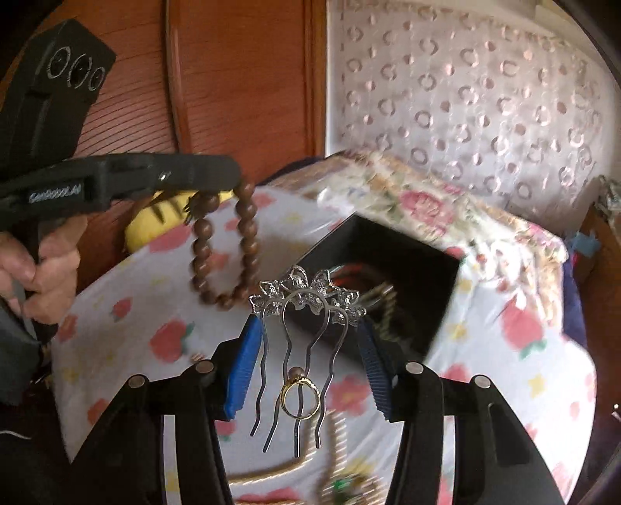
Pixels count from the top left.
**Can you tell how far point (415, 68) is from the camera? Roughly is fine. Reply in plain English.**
That's 1232 mm.

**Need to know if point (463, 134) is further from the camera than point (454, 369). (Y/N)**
Y

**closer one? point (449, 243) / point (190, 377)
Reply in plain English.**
Should be point (190, 377).

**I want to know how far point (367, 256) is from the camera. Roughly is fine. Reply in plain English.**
It's 265 mm away.

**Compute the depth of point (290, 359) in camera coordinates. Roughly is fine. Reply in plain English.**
About 195 mm.

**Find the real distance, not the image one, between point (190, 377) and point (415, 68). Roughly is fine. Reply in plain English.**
I get 2082 mm.

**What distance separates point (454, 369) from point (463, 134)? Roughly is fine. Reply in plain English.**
Estimated: 1872 mm.

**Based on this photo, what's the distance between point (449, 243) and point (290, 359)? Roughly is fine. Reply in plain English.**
Somewhere around 742 mm.

